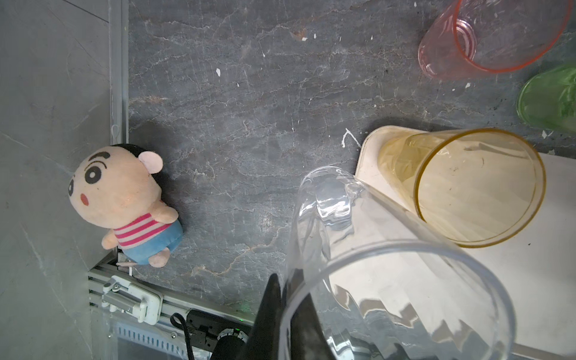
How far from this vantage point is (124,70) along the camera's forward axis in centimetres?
30.9

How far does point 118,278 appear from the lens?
0.394m

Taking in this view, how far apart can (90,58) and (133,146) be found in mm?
181

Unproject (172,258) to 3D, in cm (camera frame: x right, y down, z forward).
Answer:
(-21.3, 13.6, 37.6)

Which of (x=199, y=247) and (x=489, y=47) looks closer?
(x=489, y=47)

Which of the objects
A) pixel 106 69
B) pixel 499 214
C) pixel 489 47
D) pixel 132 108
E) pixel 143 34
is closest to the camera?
pixel 499 214

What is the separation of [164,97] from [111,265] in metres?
0.368

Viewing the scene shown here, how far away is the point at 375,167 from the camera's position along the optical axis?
28.5 cm

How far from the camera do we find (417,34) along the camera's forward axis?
0.244m

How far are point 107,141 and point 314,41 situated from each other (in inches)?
16.45

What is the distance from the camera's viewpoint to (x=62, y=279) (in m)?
0.371

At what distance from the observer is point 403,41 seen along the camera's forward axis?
0.815ft

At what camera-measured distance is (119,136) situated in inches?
13.59

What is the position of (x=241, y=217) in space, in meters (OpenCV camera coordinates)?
(-0.077, 0.057, 0.336)

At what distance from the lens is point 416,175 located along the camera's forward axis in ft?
0.490

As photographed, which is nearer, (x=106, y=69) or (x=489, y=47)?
(x=489, y=47)

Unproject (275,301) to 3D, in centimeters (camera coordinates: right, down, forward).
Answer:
(-0.5, 4.2, 7.6)

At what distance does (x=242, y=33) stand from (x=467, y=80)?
0.297m

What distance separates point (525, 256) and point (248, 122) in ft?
1.404

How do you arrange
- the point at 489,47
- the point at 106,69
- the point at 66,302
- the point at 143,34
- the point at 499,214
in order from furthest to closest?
the point at 66,302 > the point at 106,69 > the point at 143,34 > the point at 489,47 > the point at 499,214

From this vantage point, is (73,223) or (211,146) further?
(73,223)

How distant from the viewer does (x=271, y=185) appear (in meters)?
0.316

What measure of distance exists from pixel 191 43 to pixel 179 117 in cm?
10.2
